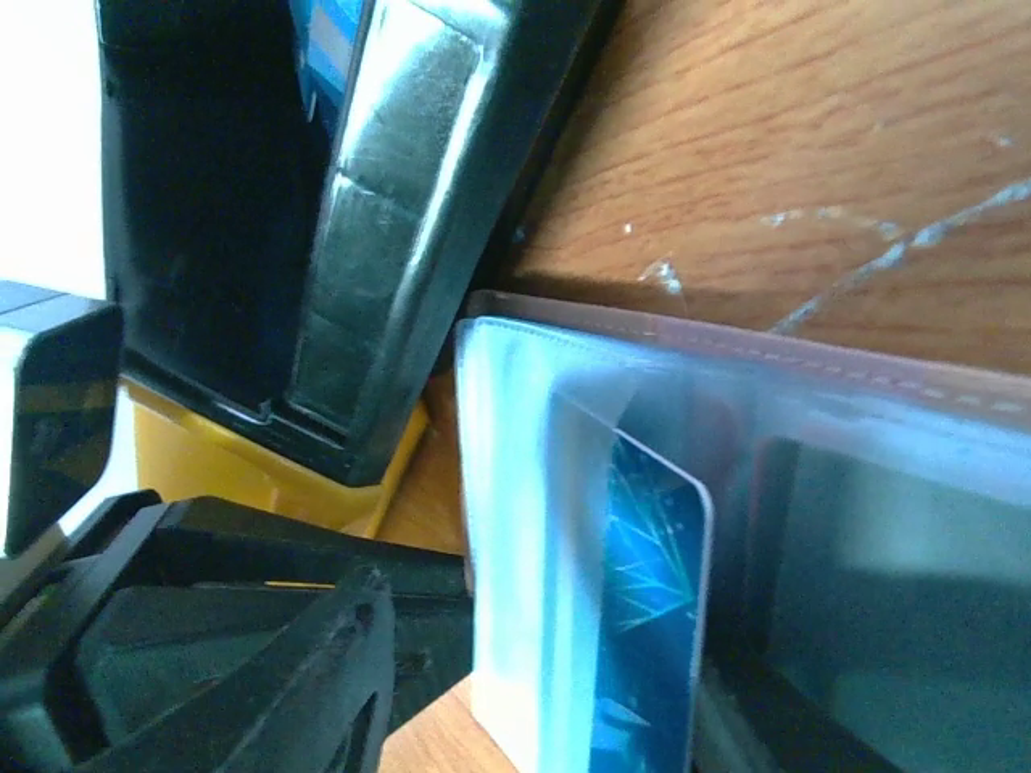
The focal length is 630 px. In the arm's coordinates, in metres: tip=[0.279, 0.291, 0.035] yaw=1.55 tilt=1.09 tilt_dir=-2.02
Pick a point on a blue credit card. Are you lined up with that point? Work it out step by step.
Blue credit card: pixel (650, 748)
Spot straight below the gripper: (591, 580)
Error right in the image ≈ 0.021 m
Error up in the image ≈ -0.014 m
Image right, in the arm's axes = (cos(yaw), sin(yaw)) = (cos(1.55), sin(1.55)) = (0.021, 1.000)
Image up, in the arm's axes = (-sin(yaw), cos(yaw)) = (-1.000, 0.021)
Move = error right * image right + error up * image up = 0.021 * (0.021, 1.000) + (-0.014) * (-1.000, 0.021) = (0.014, 0.021) m
Goal = tip + move = (0.279, 0.291) + (0.014, 0.021) = (0.293, 0.312) m
Distance to move = sqrt(0.014^2 + 0.021^2) = 0.025 m
Lined up (within 0.02 m)? 0.025 >= 0.02, so no
